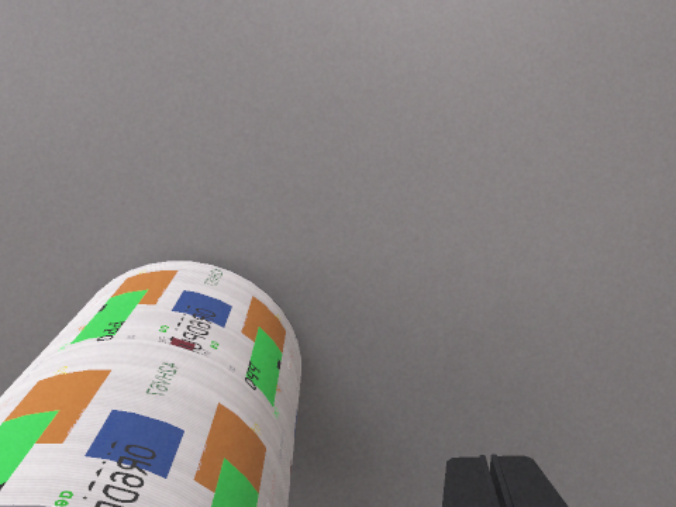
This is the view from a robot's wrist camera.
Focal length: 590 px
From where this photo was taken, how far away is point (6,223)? 184 mm.
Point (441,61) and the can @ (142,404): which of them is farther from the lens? The more distant is point (441,61).
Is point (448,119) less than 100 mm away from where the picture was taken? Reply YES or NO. NO
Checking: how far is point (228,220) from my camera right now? 184 mm, roughly.
